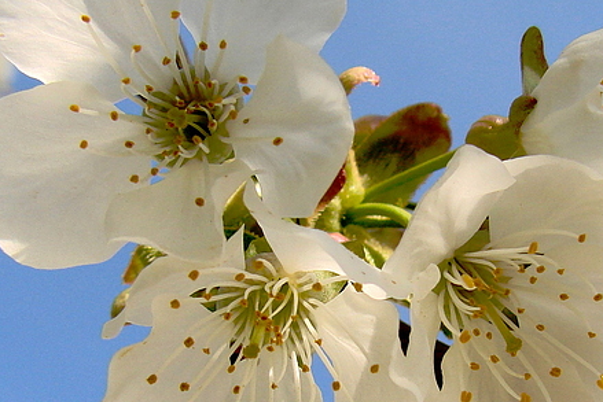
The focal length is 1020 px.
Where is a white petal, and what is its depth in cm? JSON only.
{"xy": [51, 173], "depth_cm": 7.6}
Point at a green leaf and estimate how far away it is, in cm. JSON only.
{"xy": [400, 148], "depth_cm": 8.3}
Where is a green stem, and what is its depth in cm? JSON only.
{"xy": [407, 176], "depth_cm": 8.1}
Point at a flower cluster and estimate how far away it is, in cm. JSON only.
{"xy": [330, 272], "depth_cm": 7.4}
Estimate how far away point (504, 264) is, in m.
0.079
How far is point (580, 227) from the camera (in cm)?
7.3
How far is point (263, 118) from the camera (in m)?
0.074
